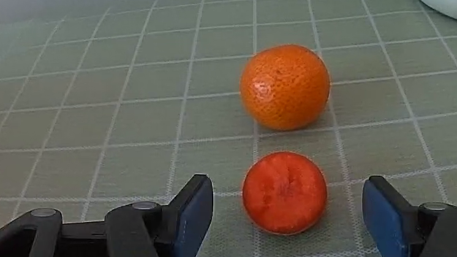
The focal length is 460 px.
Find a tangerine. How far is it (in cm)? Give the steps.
Position in the image: (286, 81)
Opposite edges: (240, 95), (329, 80)
Span in the image = sqrt((329 - 240)^2 + (95 - 80)^2) = 90 px
Real span: about 4.0 cm
Distance = focal length * real span / span in the image = 460 * 4.0 / 90 = 20.4 cm
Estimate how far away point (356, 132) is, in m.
0.211
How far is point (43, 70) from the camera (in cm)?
27.3
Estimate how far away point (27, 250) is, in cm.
8.2
